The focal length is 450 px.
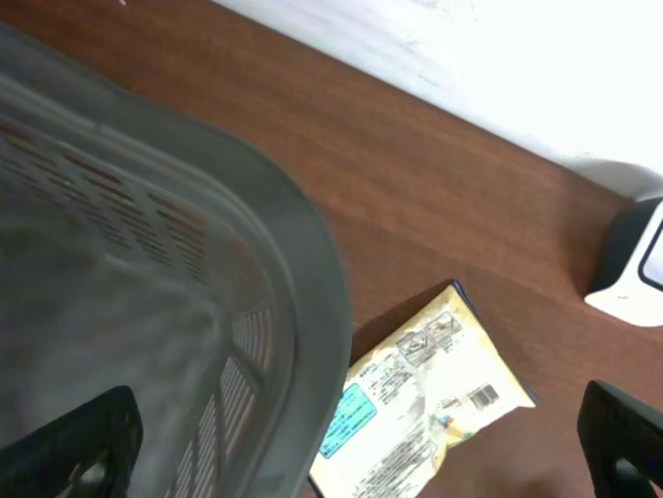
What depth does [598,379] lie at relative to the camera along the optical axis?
0.465 metres

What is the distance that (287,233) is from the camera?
14.7cm

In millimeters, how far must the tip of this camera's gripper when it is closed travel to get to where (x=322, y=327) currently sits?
49

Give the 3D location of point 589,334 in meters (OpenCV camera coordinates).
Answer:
(0.283, 0.094, 0.472)

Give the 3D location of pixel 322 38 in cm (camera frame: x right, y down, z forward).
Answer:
(-0.9, -21.4, 45.7)

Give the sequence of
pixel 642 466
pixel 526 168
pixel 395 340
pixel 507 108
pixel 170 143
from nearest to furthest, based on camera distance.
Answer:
pixel 642 466 < pixel 170 143 < pixel 395 340 < pixel 507 108 < pixel 526 168

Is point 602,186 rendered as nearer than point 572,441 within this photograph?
No

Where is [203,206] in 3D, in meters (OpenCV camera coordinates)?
(-0.044, -0.015, 0.160)

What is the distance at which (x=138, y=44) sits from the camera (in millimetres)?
440

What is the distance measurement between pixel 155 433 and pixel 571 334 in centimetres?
41.6

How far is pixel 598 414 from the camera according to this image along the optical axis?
0.084 metres

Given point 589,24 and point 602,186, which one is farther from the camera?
point 602,186

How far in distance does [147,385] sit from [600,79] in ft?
1.488

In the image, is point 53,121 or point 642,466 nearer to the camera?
point 642,466

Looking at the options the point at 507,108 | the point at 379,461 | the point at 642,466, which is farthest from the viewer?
the point at 507,108

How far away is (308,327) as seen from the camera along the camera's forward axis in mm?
142

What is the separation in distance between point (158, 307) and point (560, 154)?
441 mm

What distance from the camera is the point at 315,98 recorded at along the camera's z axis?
0.462 metres

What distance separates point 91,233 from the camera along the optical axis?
1.197ft

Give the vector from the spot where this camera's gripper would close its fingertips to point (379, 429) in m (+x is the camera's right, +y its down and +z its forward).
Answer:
(0.036, 0.123, 0.292)

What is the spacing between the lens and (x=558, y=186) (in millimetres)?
495

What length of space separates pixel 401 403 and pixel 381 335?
2.67 inches

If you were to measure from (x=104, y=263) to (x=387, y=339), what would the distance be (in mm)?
251

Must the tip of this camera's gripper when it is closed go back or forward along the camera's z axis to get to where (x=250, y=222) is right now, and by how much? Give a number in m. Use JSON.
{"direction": "forward", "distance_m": 0.055}

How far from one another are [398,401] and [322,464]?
3.24 inches

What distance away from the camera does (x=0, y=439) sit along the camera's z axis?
1.144ft

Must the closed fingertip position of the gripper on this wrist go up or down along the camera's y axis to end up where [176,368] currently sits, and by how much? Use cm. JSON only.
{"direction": "down", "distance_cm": 6.3}
